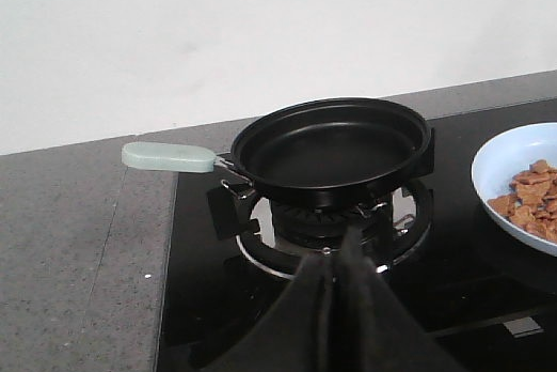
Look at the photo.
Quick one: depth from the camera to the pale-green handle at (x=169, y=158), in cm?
37.0 centimetres

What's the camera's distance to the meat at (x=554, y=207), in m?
0.437 metres

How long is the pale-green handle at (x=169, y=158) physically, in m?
0.064 metres

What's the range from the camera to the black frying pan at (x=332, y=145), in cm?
48.3 centimetres

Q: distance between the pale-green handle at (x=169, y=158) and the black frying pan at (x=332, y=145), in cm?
16.1 centimetres

